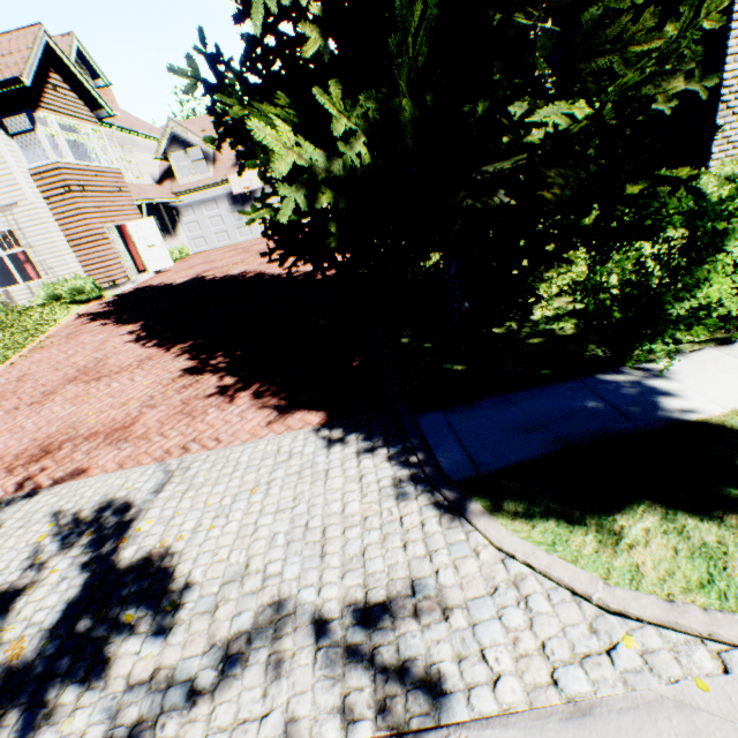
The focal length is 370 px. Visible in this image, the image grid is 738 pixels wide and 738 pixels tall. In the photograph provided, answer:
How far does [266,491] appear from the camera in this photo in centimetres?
407

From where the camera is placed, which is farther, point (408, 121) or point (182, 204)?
point (182, 204)

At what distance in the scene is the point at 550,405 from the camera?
13.9ft

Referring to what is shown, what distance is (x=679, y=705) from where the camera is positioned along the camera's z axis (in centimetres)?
193

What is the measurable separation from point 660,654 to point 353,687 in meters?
1.81

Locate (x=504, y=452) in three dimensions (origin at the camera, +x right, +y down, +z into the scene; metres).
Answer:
(1.37, 0.84, 3.73)

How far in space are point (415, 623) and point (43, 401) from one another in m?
8.89

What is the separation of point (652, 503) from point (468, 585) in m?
1.59

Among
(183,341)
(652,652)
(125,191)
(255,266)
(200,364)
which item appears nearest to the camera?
(652,652)

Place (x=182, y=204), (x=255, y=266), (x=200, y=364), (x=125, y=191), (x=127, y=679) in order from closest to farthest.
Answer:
1. (x=127, y=679)
2. (x=200, y=364)
3. (x=255, y=266)
4. (x=125, y=191)
5. (x=182, y=204)

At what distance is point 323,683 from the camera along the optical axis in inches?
92.4

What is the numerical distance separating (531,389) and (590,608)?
2617 mm

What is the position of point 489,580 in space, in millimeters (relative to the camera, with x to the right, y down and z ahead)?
(876, 1538, 2682)

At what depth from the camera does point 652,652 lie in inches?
84.4

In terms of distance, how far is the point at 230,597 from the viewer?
3021 mm

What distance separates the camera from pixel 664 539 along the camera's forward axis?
2.62 metres

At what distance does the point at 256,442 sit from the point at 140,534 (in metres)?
1.64

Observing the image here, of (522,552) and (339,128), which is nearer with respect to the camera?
(522,552)

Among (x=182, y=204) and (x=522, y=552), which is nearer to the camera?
(x=522, y=552)

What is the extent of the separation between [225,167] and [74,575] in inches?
951

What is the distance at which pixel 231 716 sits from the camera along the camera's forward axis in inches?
90.5

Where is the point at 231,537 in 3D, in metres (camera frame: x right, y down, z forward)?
(-1.33, 1.63, 3.56)

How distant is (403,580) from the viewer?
282 centimetres
